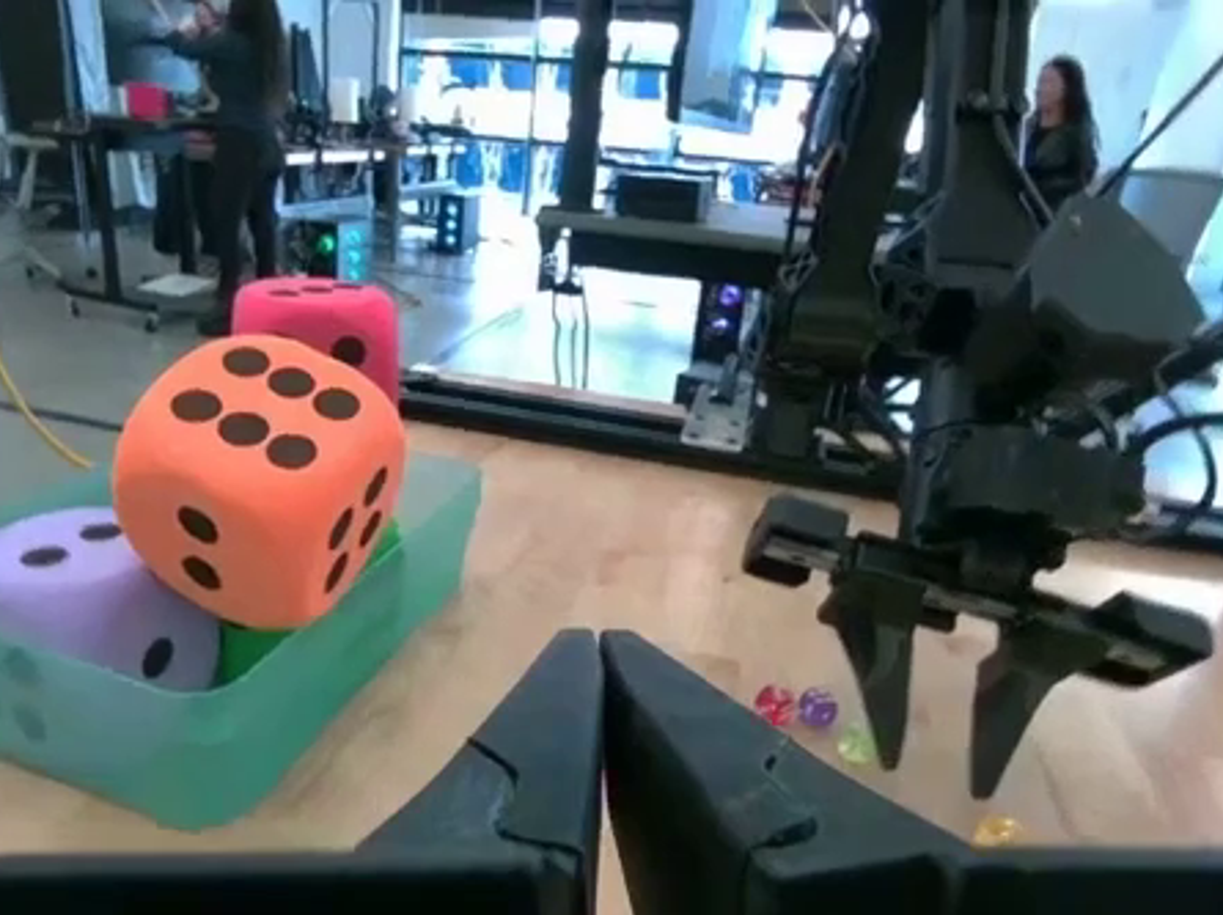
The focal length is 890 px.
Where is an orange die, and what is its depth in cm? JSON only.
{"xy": [262, 443], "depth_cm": 29.3}
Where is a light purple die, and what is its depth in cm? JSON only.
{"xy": [53, 586], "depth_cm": 33.0}
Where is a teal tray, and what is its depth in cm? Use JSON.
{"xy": [188, 757], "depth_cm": 30.2}
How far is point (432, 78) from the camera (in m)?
4.545
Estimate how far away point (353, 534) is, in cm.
32.2
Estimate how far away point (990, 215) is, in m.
0.437
